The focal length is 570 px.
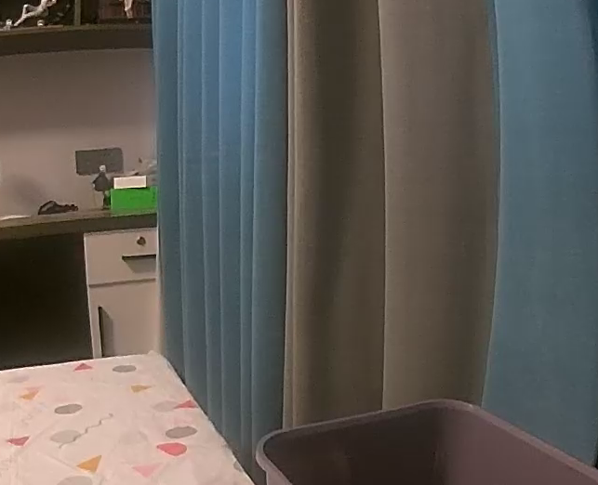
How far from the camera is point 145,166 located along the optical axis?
2.068 meters

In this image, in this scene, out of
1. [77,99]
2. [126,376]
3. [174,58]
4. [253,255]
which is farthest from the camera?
[77,99]

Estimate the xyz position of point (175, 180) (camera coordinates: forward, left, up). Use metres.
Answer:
(1.327, 0.285, 0.150)

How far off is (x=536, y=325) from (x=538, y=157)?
0.454 ft

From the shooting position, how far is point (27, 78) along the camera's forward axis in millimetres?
1852

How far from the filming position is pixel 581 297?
40.5cm

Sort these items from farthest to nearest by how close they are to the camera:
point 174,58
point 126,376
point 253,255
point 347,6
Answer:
point 174,58 > point 253,255 > point 126,376 > point 347,6

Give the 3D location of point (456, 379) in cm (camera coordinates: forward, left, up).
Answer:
(53.6, -15.5, -12.9)

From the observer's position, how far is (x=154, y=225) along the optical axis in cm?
153.5

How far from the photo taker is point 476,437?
0.495 metres

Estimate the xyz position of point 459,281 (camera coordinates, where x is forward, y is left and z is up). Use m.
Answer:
(0.527, -0.151, -0.033)

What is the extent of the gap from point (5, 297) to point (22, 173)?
0.540 metres

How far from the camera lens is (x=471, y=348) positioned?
53.0cm

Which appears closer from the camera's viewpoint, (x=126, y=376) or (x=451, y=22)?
(x=451, y=22)

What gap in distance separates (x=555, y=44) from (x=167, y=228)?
1.120 meters

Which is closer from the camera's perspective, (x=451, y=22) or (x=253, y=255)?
(x=451, y=22)

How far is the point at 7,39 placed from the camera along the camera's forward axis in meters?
1.620

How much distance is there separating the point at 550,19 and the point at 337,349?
41.1 centimetres

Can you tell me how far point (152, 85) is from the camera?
6.708 feet

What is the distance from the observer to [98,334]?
1497mm

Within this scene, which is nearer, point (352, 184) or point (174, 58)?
point (352, 184)

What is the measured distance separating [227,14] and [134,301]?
907mm

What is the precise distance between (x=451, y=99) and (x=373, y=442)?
319 mm
